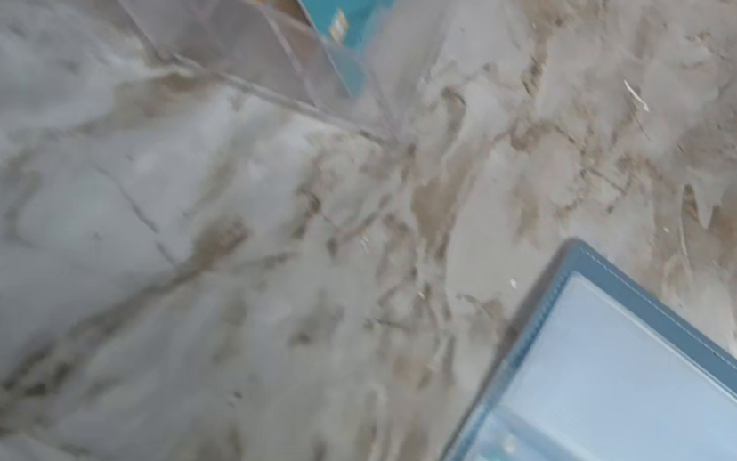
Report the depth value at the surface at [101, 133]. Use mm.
247
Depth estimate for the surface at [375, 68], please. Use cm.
24.8
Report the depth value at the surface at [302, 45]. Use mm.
226
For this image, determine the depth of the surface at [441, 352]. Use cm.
22.5
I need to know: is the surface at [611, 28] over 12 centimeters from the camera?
Yes.
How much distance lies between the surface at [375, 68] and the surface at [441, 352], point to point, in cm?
10.7
